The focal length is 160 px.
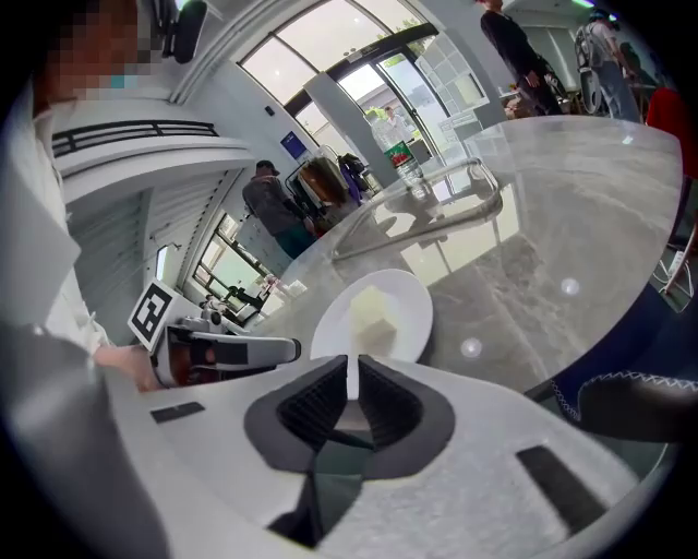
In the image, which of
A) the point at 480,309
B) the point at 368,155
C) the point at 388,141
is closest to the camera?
the point at 480,309

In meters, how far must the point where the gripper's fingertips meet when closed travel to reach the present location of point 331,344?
0.092

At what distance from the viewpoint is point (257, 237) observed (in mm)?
3041

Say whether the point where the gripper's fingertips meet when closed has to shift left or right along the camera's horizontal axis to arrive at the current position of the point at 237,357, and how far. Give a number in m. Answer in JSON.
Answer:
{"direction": "left", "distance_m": 0.099}

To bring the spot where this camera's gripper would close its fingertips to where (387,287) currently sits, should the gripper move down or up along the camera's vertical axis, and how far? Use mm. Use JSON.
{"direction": "up", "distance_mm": 35}

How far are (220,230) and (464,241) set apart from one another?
16.458ft

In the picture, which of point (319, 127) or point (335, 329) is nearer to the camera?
point (335, 329)

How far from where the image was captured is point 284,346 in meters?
0.144

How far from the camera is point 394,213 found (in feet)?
1.178

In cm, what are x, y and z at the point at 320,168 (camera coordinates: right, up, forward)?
(-52.2, 172.9, 244.3)

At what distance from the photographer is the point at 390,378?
0.068m

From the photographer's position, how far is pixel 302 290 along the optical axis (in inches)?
15.67

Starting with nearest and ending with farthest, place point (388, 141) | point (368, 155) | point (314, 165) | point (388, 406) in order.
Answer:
point (388, 406)
point (388, 141)
point (368, 155)
point (314, 165)

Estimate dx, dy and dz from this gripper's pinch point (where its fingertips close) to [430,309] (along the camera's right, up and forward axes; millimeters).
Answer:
(75, 21, 26)

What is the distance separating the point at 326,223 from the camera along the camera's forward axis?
2.948m

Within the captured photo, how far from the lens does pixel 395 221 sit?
12.85 inches

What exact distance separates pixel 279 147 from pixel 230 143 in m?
0.895

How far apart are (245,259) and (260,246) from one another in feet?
4.122

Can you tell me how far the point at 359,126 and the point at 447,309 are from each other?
1.886 m

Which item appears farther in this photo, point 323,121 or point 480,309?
point 323,121

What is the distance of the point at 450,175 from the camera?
309 mm

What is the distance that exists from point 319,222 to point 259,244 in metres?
1.387

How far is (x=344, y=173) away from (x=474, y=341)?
9.747ft

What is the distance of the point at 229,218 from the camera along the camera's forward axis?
3.386 metres

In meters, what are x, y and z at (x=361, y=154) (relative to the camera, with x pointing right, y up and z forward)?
(0.103, 1.222, 1.485)

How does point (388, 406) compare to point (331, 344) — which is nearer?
point (388, 406)

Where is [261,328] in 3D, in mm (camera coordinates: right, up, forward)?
(-259, -159, 424)
